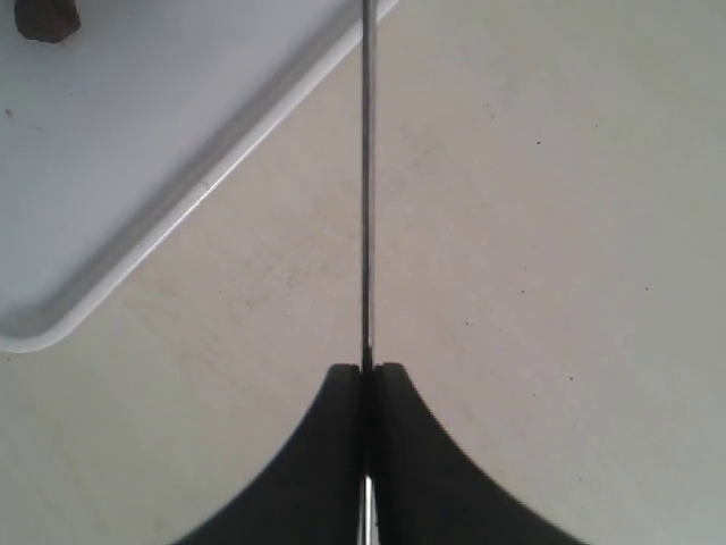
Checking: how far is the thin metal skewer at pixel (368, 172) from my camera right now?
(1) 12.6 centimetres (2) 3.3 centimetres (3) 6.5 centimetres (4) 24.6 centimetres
(4)
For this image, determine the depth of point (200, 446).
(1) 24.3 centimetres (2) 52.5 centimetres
(1)
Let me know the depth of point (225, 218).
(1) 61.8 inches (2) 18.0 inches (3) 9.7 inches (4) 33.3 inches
(3)
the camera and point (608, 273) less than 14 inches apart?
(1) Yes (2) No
(1)
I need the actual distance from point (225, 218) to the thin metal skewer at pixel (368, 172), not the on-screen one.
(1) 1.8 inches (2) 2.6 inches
(2)
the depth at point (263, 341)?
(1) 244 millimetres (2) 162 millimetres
(1)
